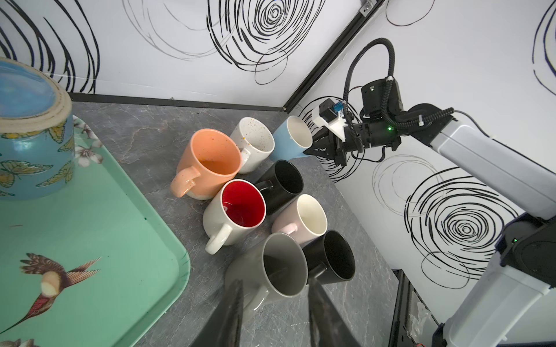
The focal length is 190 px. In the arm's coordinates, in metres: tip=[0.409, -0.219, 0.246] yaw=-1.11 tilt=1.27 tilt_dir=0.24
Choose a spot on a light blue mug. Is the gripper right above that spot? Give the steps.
Light blue mug: at (292, 136)
Going straight down, the gripper lands at: (159, 336)
Offset right in the picture ≈ 0.128 m
Offset up in the picture ≈ 0.325 m
Picture right, in the arm's axes = (cos(yaw), sin(yaw)) = (cos(-1.11), sin(-1.11)) = (0.445, -0.896)
Picture up, in the arm's axes = (-sin(yaw), cos(yaw)) = (0.896, 0.445)
Move = offset right × picture right + offset up × picture up = 0.128 × (0.445, -0.896) + 0.325 × (0.896, 0.445) = (0.348, 0.030) m
New position = tip + move = (0.409, -0.219) + (0.348, 0.030) = (0.757, -0.189) m
Distance to move = √(0.348² + 0.030²) = 0.349 m
Lined up (within 0.02 m)? 0.349 ≥ 0.02, so no
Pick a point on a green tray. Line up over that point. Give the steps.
Green tray: at (97, 219)
Going straight down, the gripper lands at: (159, 336)
Offset right in the picture ≈ -0.116 m
Offset up in the picture ≈ 0.108 m
Picture right, in the arm's axes = (cos(yaw), sin(yaw)) = (cos(-1.11), sin(-1.11)) = (0.445, -0.896)
Picture up, in the arm's axes = (-sin(yaw), cos(yaw)) = (0.896, 0.445)
Move = offset right × picture right + offset up × picture up = -0.116 × (0.445, -0.896) + 0.108 × (0.896, 0.445) = (0.045, 0.152) m
New position = tip + move = (0.409, -0.219) + (0.045, 0.152) = (0.454, -0.067) m
Distance to move = √(0.045² + 0.152²) = 0.159 m
Lined up before moving (within 0.02 m)? 0.159 ≥ 0.02, so no
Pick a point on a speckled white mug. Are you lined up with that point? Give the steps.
Speckled white mug: at (252, 135)
Going straight down, the gripper lands at: (159, 336)
Offset right in the picture ≈ 0.058 m
Offset up in the picture ≈ 0.339 m
Picture right, in the arm's axes = (cos(yaw), sin(yaw)) = (cos(-1.11), sin(-1.11)) = (0.445, -0.896)
Picture up, in the arm's axes = (-sin(yaw), cos(yaw)) = (0.896, 0.445)
Move = offset right × picture right + offset up × picture up = 0.058 × (0.445, -0.896) + 0.339 × (0.896, 0.445) = (0.330, 0.099) m
New position = tip + move = (0.409, -0.219) + (0.330, 0.099) = (0.739, -0.120) m
Distance to move = √(0.330² + 0.099²) = 0.345 m
Lined up (within 0.02 m)? 0.345 ≥ 0.02, so no
